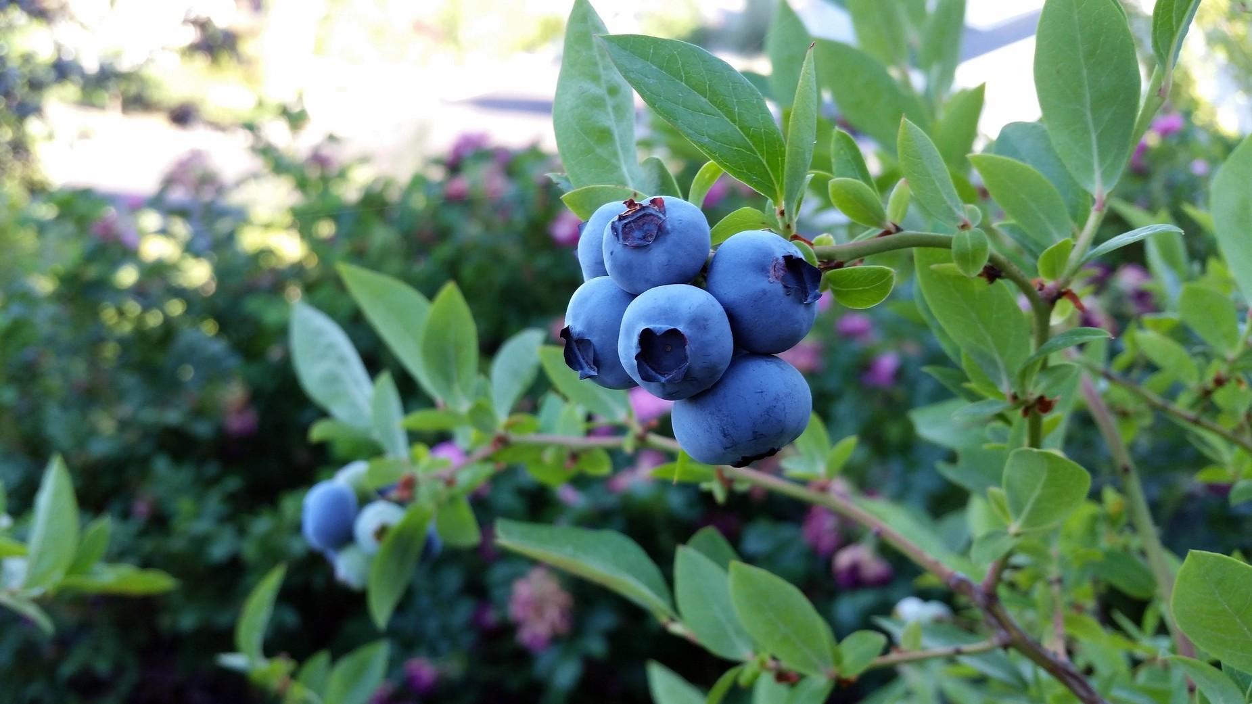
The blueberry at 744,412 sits 0.14 m from the camera.
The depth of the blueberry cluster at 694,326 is 0.13 m.
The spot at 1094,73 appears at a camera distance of 0.16 m.
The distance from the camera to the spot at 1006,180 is 0.17 m.
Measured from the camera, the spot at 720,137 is 0.15 m away.
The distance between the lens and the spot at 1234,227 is 0.17 m.
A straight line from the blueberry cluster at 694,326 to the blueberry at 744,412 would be 0.01 m long.
